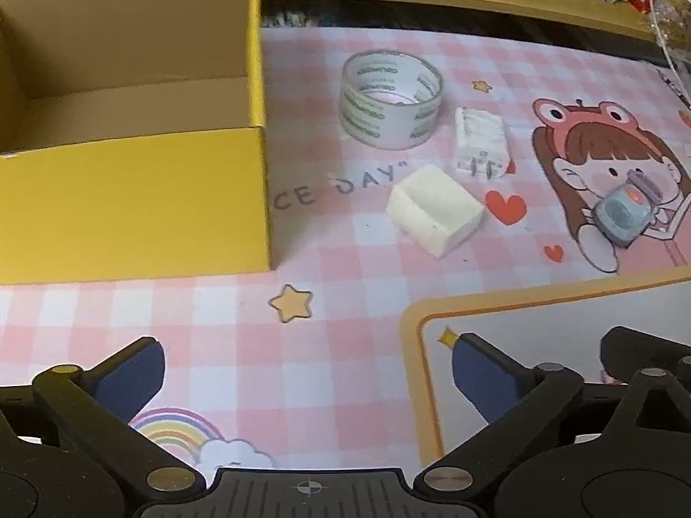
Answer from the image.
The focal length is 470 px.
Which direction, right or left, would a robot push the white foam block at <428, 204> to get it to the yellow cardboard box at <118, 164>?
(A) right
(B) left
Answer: B
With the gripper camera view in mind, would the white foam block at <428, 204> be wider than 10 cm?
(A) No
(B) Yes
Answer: A
